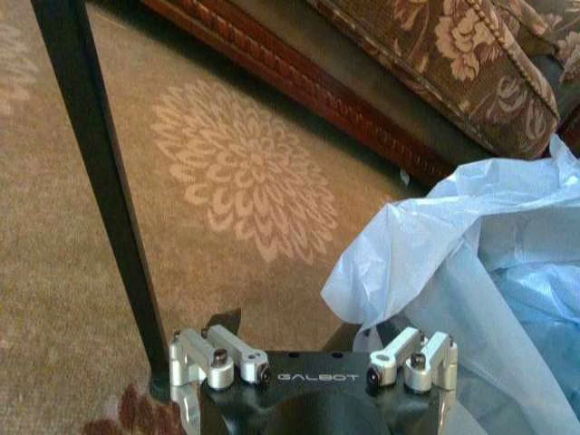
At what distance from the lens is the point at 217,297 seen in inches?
16.73

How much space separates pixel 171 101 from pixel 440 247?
0.57m

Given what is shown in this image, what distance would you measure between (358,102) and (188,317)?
2.094 feet

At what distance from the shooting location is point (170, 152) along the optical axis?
52.4 centimetres

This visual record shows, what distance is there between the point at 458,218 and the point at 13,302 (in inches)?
16.12

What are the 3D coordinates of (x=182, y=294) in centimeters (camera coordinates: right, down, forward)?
(-15.1, 7.4, 39.8)

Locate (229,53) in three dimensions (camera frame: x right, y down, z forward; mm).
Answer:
(-148, -289, 679)

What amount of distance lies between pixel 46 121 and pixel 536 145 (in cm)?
126.0

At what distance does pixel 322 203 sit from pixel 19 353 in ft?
1.85

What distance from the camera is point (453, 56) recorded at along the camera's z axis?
72.3cm

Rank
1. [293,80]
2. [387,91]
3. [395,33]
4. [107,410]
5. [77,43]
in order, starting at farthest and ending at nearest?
1. [387,91]
2. [293,80]
3. [395,33]
4. [107,410]
5. [77,43]

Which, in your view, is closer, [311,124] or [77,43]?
[77,43]

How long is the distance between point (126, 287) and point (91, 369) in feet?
0.41

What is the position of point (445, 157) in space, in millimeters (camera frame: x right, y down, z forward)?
(517, -163, 1005)

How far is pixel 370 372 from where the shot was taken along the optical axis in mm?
126

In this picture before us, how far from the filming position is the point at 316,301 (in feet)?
1.75

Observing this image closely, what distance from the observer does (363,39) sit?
2.144ft

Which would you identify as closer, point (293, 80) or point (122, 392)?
point (122, 392)

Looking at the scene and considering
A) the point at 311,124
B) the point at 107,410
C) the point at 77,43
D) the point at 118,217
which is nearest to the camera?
the point at 77,43

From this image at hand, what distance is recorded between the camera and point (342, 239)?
0.68 m

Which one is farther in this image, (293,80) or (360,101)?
(360,101)

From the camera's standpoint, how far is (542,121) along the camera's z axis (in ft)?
3.01

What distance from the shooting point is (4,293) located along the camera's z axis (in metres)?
0.29
